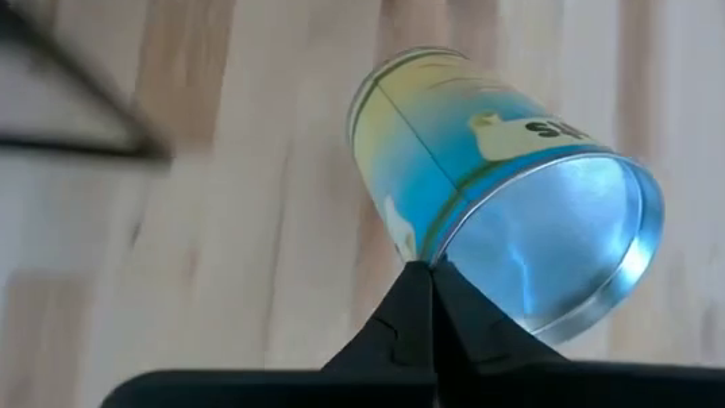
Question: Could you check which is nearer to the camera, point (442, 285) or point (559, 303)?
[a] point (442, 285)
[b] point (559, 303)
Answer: [a]

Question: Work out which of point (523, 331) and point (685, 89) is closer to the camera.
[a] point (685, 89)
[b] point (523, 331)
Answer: [b]

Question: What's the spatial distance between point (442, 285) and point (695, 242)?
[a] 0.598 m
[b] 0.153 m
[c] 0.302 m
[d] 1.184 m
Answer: [c]

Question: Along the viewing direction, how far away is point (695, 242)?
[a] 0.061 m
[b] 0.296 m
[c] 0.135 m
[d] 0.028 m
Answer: [b]

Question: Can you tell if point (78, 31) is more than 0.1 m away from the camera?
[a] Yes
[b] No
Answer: [a]

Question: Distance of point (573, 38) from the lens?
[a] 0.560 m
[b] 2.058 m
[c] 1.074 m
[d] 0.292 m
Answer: [d]

